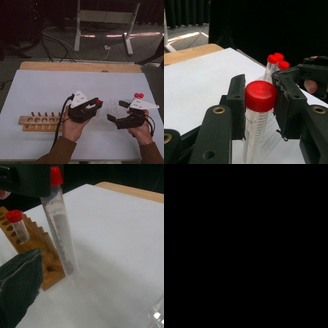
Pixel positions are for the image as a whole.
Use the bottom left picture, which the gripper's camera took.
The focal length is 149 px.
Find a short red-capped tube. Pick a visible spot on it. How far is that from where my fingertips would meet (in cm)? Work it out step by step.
Where the fingertips would meet: at (111, 257), depth ≈ 11.2 cm
Short red-capped tube: at (18, 227), depth ≈ 22.2 cm
Ahead = object depth - fingertip depth = 22.2 - 11.2 = 11.0 cm
Right of the fingertips ≈ -13.1 cm
Down from the fingertips ≈ -3.7 cm
Total distance = sqrt(ahead^2 + right^2 + down^2) = sqrt(11.0^2 + (-13.1)^2 + (-3.7)^2) = 17.5 cm
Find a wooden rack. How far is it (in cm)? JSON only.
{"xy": [35, 244], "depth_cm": 22.9}
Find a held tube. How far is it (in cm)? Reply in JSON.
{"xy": [59, 228], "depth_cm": 12.4}
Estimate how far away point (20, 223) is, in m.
0.221
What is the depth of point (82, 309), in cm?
22.8
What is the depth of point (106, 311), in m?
0.220
